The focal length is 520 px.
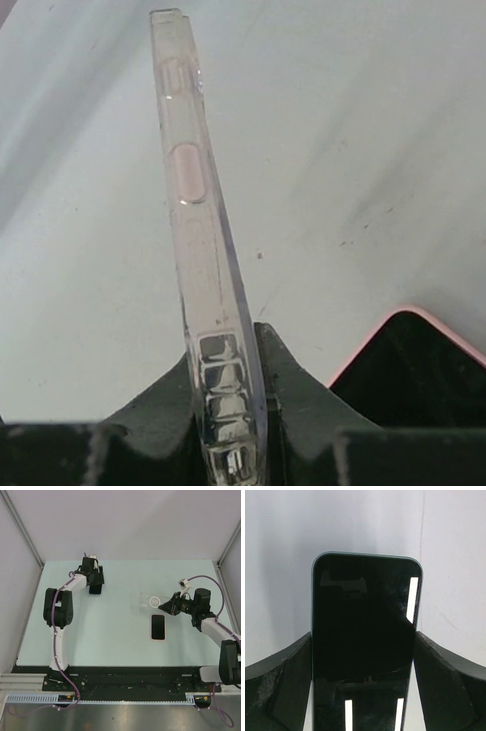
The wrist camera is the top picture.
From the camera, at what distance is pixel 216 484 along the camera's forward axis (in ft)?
0.269

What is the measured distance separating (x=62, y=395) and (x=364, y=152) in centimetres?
29.0

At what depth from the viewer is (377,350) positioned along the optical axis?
0.861ft

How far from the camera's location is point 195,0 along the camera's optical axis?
1.544 ft

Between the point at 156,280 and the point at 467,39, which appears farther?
the point at 156,280

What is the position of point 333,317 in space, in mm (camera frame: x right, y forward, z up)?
(51, 293, -42)

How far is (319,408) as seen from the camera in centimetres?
8.4

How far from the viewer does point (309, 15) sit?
0.384 m

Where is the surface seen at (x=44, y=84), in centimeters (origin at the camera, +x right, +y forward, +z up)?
(-22.0, 58.3, 17.5)

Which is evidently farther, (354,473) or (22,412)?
(22,412)

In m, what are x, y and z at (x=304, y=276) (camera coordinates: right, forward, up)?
(0.037, 0.313, -0.020)

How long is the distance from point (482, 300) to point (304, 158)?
0.478 ft

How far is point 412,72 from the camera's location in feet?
1.043

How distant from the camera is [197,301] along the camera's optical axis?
3.77 inches

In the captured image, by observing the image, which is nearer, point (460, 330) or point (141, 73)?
point (460, 330)

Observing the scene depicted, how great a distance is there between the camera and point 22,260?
1.634ft

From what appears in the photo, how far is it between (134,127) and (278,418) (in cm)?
41.6

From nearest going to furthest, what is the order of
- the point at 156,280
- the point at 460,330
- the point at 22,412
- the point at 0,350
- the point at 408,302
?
the point at 460,330, the point at 408,302, the point at 156,280, the point at 22,412, the point at 0,350

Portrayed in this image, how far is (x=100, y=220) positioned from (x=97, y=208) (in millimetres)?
14

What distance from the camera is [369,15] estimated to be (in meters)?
0.352

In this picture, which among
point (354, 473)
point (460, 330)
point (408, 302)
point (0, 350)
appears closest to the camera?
point (354, 473)

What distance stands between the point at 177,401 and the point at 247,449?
0.014 meters

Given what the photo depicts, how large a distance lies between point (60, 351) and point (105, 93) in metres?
0.248
